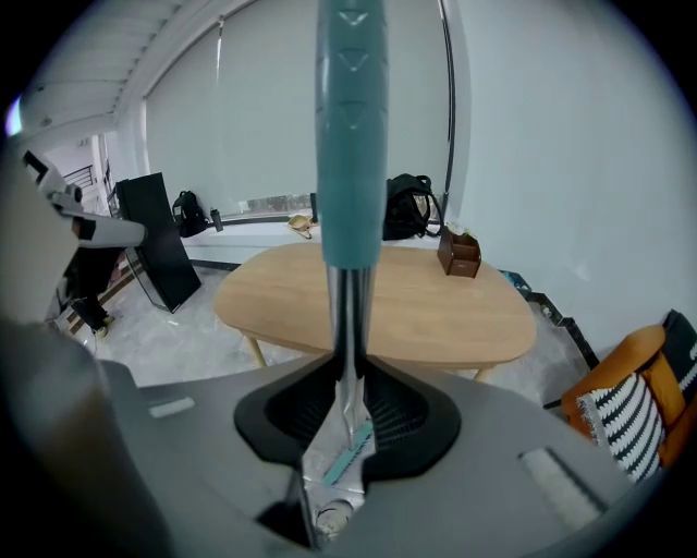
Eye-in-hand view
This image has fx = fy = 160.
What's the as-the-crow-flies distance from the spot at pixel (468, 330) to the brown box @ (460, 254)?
269 mm
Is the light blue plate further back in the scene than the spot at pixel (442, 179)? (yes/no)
No light blue plate in view, so I can't say.
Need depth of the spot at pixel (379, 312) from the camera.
370 mm
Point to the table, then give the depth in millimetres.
(414, 311), 366 mm
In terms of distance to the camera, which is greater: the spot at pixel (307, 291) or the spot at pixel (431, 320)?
The spot at pixel (307, 291)
